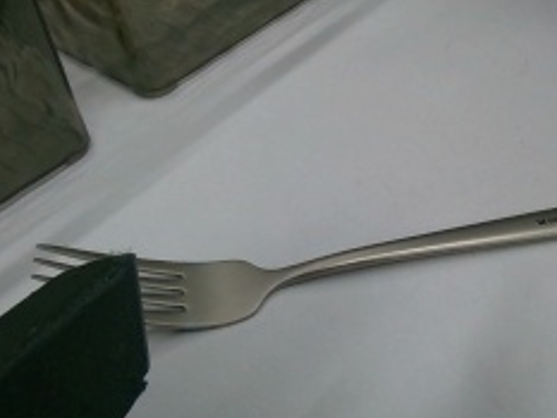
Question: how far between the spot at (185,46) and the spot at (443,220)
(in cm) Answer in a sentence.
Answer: Between the spot at (185,46) and the spot at (443,220), the distance is 13.0 centimeters.

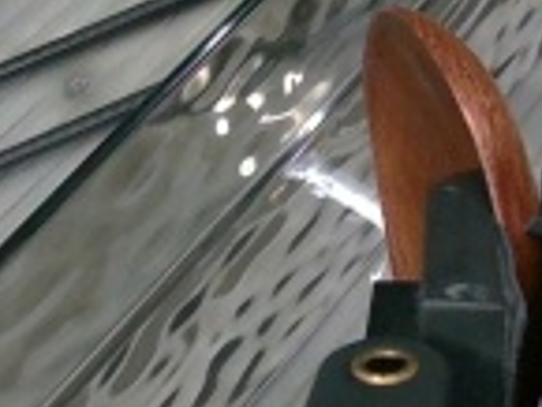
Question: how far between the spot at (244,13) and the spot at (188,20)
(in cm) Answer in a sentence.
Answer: Between the spot at (244,13) and the spot at (188,20), the distance is 10.1 centimeters.

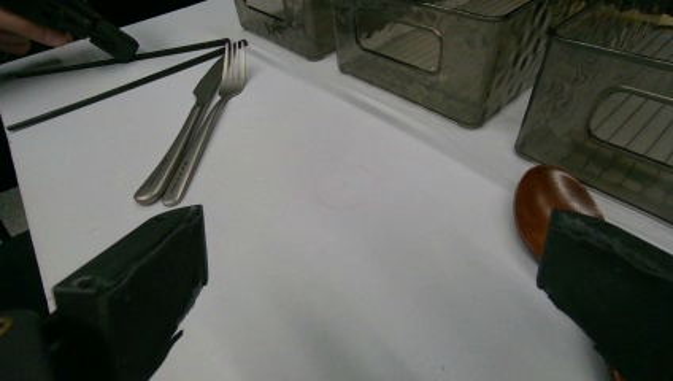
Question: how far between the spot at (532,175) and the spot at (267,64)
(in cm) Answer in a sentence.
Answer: Between the spot at (532,175) and the spot at (267,64), the distance is 27.3 centimeters.

